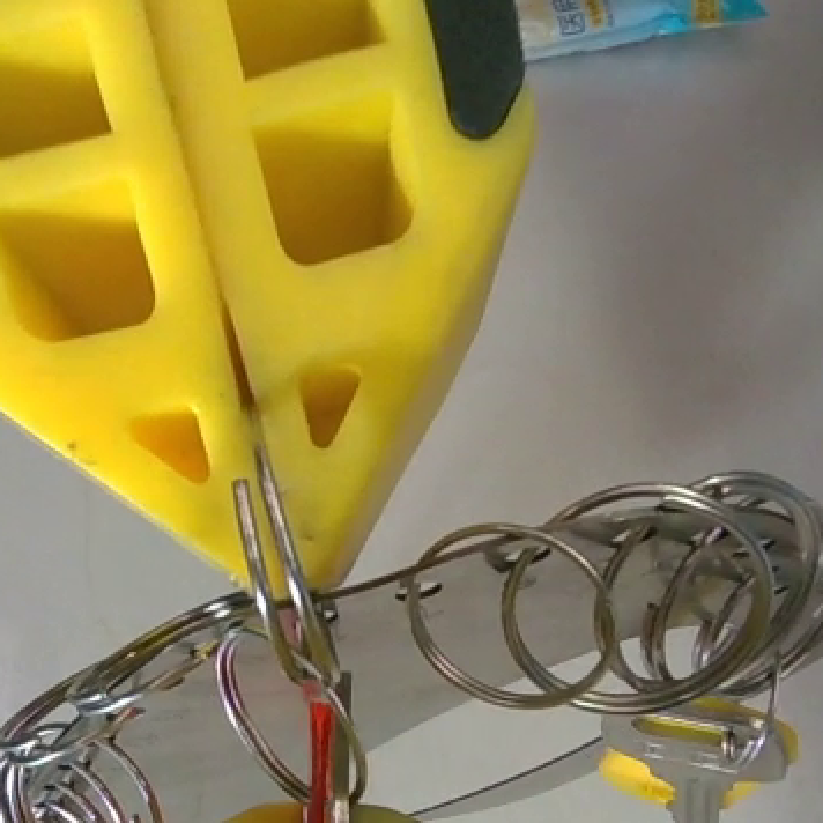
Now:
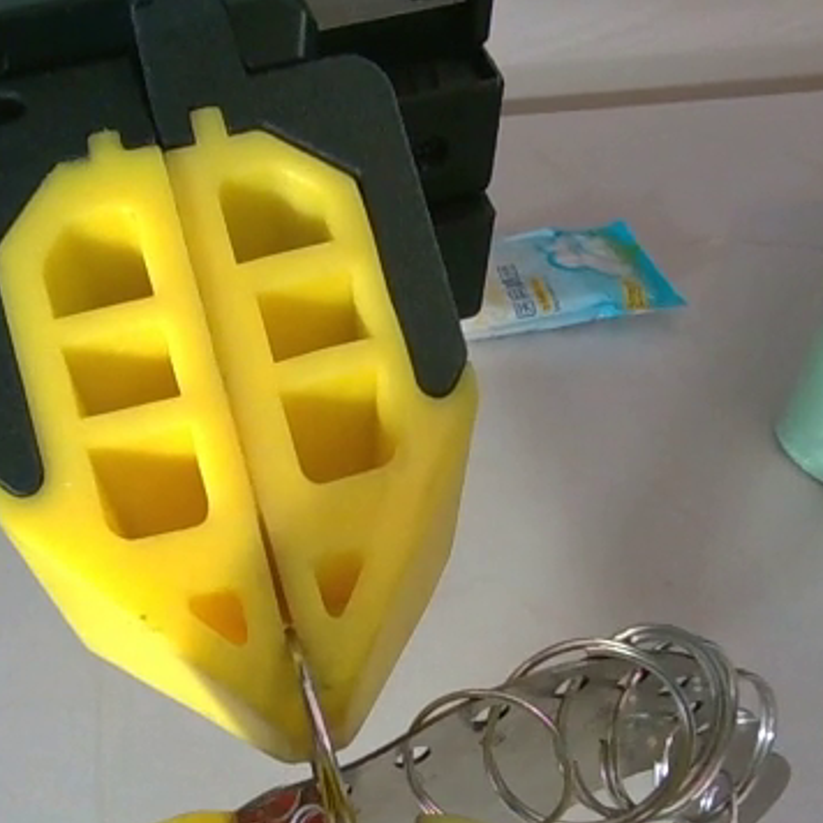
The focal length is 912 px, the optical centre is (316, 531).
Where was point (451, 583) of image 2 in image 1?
[469, 356]
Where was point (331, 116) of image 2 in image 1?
moved
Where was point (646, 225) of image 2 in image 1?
out of view
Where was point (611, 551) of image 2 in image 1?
[650, 319]
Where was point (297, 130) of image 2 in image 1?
moved
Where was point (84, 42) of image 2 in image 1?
out of view
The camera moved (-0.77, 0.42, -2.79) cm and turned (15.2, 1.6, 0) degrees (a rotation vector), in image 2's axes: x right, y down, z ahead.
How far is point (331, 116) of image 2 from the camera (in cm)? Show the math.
Same point in image 1: it moved, so can't triangulate
Depth by eye: about 10.1 cm
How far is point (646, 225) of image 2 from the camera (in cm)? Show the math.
Same point in image 1: out of view, so can't triangulate
Depth by eye: about 54.3 cm
